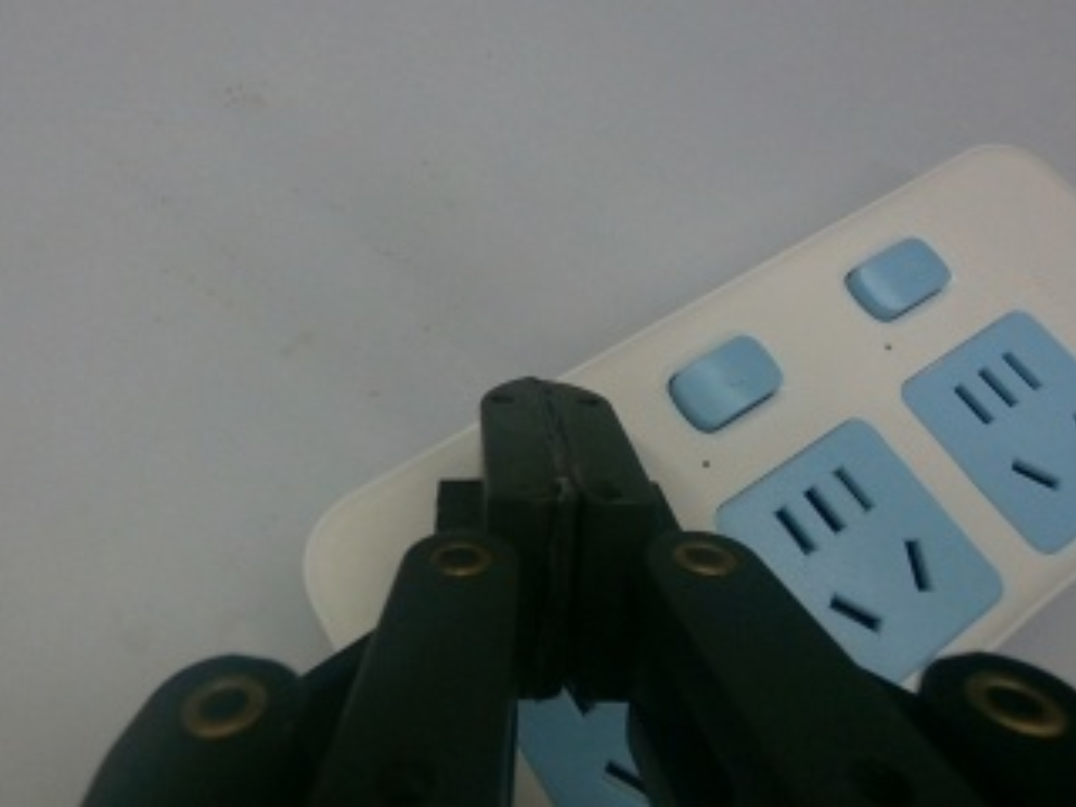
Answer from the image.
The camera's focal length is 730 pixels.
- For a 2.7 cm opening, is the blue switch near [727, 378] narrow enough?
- yes
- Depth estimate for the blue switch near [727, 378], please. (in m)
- The camera is 0.120 m from the blue switch near [727, 378].
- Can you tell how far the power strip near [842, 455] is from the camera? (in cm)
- Looks like 11.7 cm.
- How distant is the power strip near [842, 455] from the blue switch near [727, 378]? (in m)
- 0.022 m or so.
